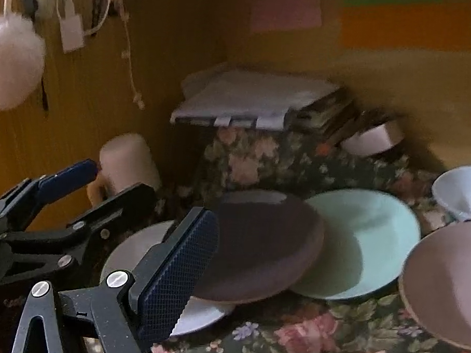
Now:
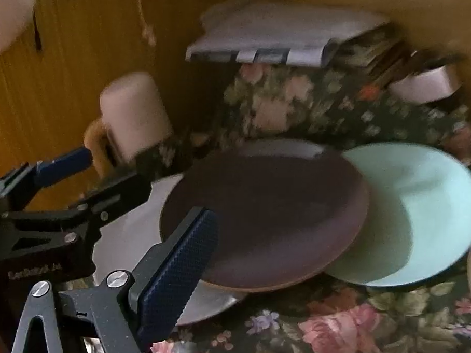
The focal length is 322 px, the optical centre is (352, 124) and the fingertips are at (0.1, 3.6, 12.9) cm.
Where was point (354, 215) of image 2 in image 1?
[313, 246]
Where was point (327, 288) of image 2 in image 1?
[295, 304]
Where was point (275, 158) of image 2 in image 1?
[248, 205]
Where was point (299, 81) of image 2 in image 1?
[266, 142]
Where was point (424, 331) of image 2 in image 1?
[373, 332]
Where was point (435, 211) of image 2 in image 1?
[382, 241]
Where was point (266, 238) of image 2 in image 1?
[245, 267]
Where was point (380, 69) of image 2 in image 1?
[333, 129]
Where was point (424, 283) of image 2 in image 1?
[372, 296]
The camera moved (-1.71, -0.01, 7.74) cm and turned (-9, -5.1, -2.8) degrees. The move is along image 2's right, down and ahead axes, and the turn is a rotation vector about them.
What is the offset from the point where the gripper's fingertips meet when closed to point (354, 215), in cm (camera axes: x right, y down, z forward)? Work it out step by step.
In image 1: (313, 246)
Lens distortion: too large to triangulate
Estimated depth ~ 25.6 cm
Right of the camera ~ 0.2 cm
Down from the camera ~ 7.5 cm
From the fingertips = (right, down, depth) - fingertips = (0.2, 7.5, 25.6) - (0.1, 3.6, 12.9) = (0.1, 3.9, 12.7) cm
Between the fingers? no
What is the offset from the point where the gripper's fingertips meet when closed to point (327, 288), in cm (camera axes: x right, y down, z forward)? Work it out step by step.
In image 1: (295, 304)
Lens distortion: too large to triangulate
Estimated depth ~ 22.7 cm
Right of the camera ~ -1.9 cm
Down from the camera ~ 12.8 cm
From the fingertips = (right, down, depth) - fingertips = (-1.9, 12.8, 22.7) - (0.1, 3.6, 12.9) = (-2.0, 9.2, 9.8) cm
Between the fingers? no
